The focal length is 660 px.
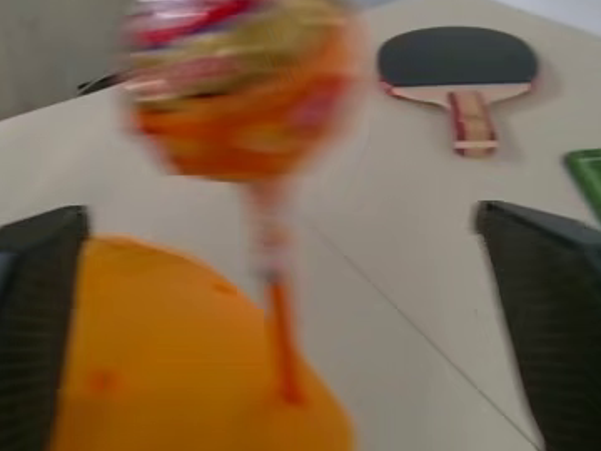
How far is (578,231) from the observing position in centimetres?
8.4

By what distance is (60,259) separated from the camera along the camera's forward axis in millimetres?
87

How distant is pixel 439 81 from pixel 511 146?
4.13 inches

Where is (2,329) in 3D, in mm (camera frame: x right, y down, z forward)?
(-31, 11, 67)

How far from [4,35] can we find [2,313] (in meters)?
1.07

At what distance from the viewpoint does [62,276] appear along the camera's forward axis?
0.288 feet

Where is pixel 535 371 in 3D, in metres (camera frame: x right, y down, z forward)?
(0.031, 0.019, 0.090)

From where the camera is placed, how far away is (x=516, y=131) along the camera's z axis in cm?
52.6

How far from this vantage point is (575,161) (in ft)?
1.59

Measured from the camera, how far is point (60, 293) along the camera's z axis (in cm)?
8.7

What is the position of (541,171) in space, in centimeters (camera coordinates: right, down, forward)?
(17.2, -4.0, 48.2)

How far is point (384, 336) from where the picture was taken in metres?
0.37

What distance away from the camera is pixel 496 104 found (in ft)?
1.84

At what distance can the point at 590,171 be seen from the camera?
1.561 feet
